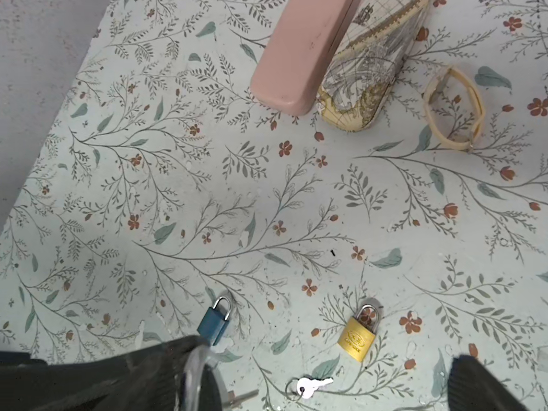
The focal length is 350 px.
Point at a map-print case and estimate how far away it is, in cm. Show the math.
Location: (373, 50)
Edges: (346, 35), (402, 64)
Apparent size = √((402 - 346)² + (64 - 35)²) = 63 px
Physical size ≈ 6.0 cm
Depth = focal length · physical size / apparent size = 350 · 6.0 / 63 = 33.3 cm
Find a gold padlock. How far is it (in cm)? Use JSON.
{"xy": [359, 332], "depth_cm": 29.1}
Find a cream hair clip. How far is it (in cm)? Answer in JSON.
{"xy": [454, 110], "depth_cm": 32.2}
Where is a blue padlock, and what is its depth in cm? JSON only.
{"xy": [214, 321], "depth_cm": 34.0}
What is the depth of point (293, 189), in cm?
35.9
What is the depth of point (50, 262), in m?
0.45
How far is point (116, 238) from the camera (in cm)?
42.5
